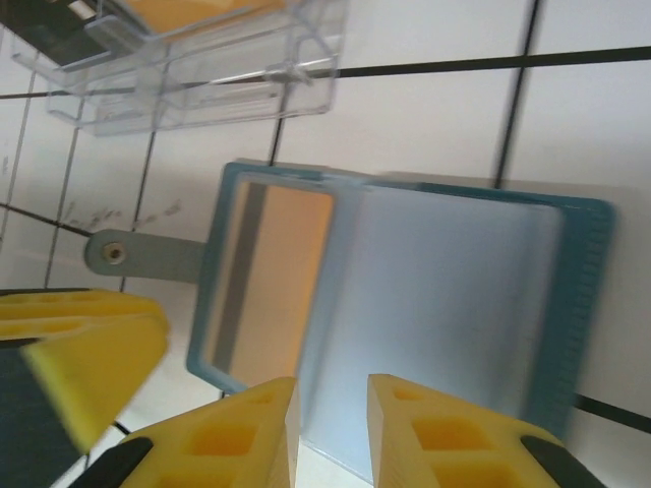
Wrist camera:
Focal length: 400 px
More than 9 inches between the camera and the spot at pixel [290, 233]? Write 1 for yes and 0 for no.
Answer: 0
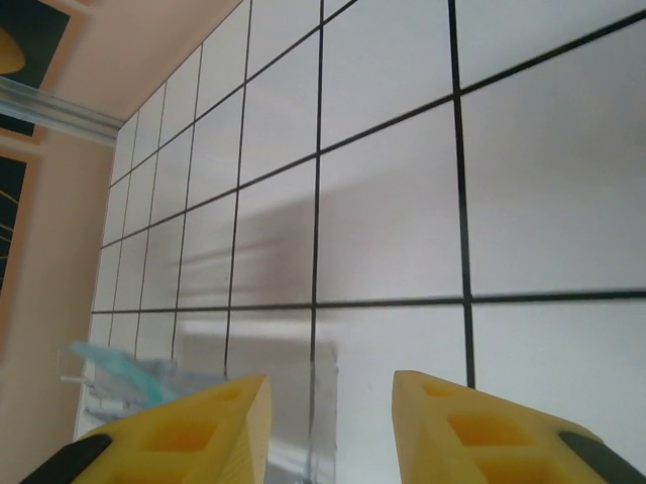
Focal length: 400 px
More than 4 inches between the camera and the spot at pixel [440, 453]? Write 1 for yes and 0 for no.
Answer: 0
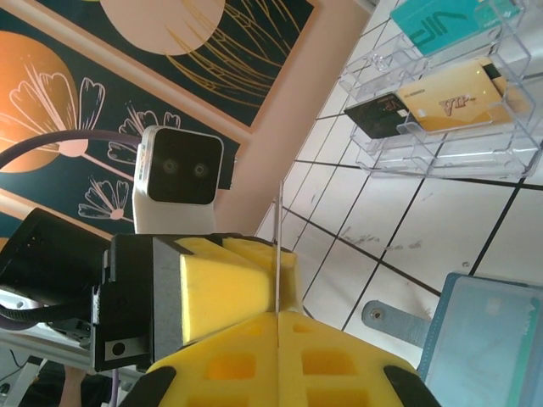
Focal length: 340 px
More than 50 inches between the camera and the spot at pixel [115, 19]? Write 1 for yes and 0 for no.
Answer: 0
